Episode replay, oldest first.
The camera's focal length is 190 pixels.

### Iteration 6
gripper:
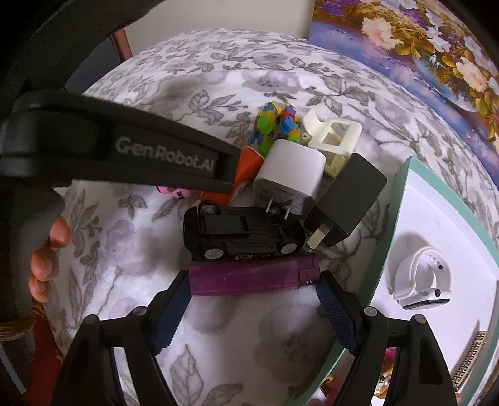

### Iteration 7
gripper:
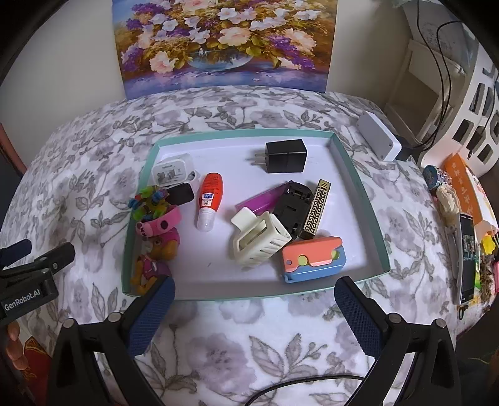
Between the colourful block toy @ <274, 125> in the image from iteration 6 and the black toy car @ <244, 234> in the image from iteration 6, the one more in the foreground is the black toy car.
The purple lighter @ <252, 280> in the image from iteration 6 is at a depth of 10.9 cm.
